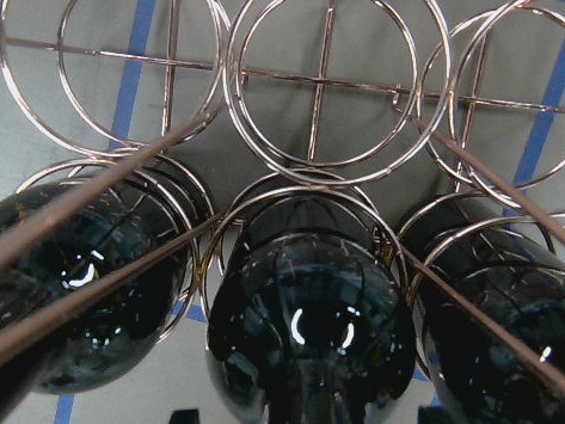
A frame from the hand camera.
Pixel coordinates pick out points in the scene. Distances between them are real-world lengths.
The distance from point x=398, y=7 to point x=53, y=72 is 20.2 cm.
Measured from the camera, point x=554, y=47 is 31.5 cm away.
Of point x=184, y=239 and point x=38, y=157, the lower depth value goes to point x=184, y=239.
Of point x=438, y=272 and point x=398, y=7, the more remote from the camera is point x=398, y=7.
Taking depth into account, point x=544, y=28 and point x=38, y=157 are 30.3 cm apart.
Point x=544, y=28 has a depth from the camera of 31.3 cm.
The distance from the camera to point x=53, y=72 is 32.4 cm.
